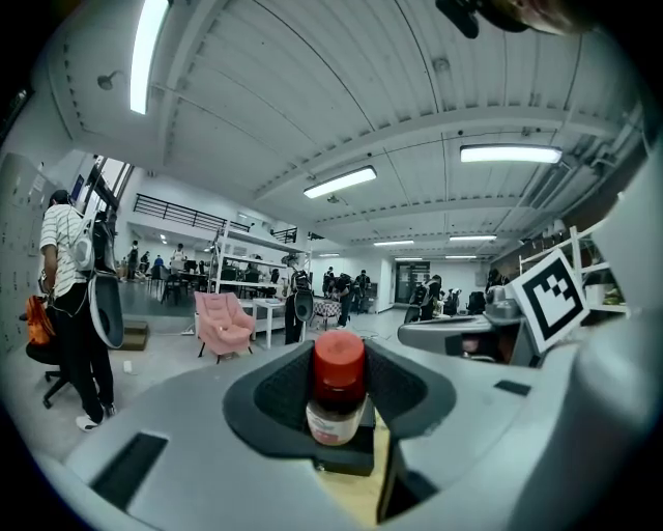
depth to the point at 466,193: 7.2 ft
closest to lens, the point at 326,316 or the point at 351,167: The point at 351,167
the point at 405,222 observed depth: 12.5 ft
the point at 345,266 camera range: 18.4 ft
